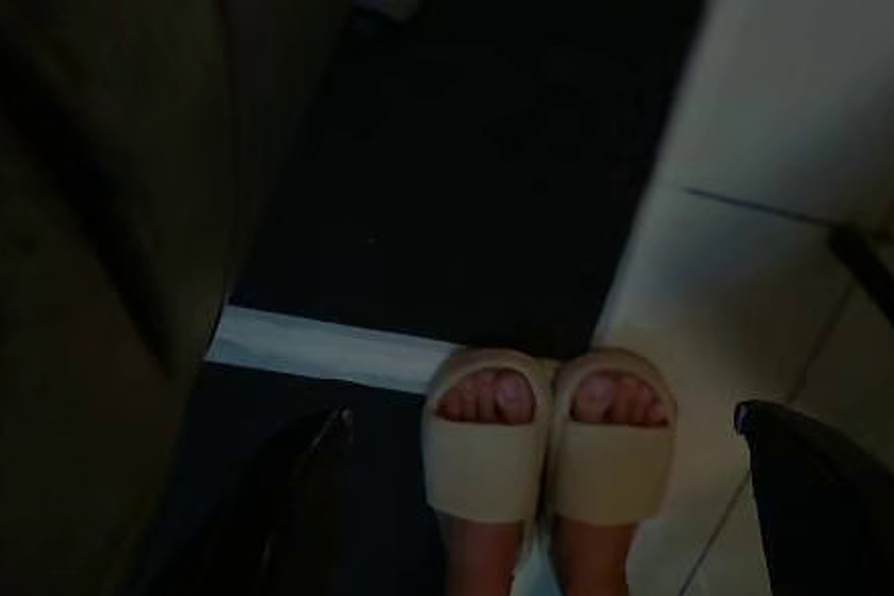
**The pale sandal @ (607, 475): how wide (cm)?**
10 centimetres

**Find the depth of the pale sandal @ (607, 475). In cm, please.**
63 centimetres

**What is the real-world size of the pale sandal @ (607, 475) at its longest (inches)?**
5 inches

